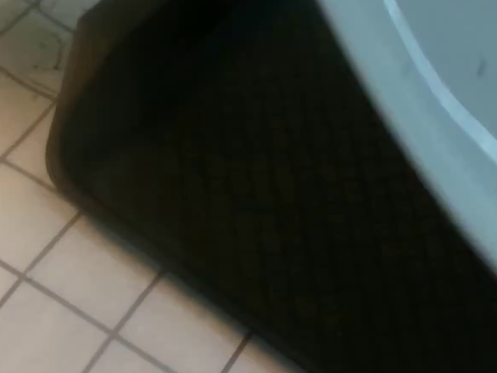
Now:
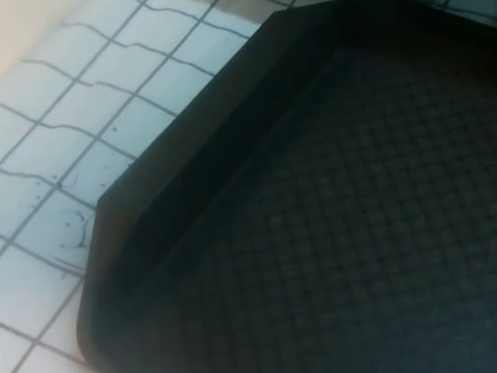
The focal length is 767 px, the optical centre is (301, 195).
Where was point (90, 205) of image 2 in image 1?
[68, 27]
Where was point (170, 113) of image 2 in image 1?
out of view
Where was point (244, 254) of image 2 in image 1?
[229, 100]
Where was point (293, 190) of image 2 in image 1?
[286, 41]
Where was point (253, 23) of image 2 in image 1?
out of view
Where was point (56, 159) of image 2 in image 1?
out of view
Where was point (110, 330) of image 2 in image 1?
[81, 158]
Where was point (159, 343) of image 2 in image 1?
[131, 178]
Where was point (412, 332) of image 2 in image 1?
[393, 198]
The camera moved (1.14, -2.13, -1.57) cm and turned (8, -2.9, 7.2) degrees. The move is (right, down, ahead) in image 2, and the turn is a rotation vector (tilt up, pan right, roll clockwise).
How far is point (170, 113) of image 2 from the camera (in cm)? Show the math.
In image 1: out of view, so can't triangulate
Depth ≈ 47.6 cm
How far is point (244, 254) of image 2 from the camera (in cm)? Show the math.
In image 1: (229, 100)
Lens distortion: small
Without the rotation = (229, 100) rotated by (-8, 2.9, -7.2) degrees = (264, 215)
Disparity in y = 215 - 254 = -39 px
Pixels from centre = 215 - 195 = 20 px
Depth = (focal length × move down - pixels from centre × move ahead) / disparity = (767 × (-2.13) - 20 × (-1.57)) / (-39) = (-1633.71 - (-31.4)) / (-39) = -1602.31 / (-39) = 41.1 cm
